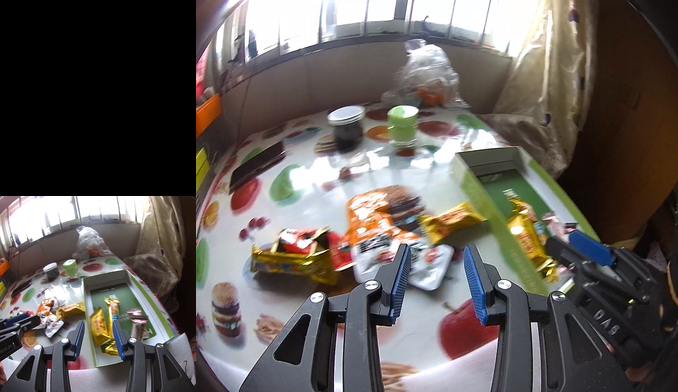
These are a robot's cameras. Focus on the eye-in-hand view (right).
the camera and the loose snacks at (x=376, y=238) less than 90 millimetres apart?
No.

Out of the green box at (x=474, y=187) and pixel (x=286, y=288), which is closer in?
Pixel (x=286, y=288).

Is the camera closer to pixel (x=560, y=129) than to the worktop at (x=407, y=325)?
No.

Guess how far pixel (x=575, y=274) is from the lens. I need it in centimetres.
9.8 centimetres.

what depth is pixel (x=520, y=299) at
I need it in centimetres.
6.5 centimetres.

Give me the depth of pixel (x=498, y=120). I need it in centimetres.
61.9 centimetres.

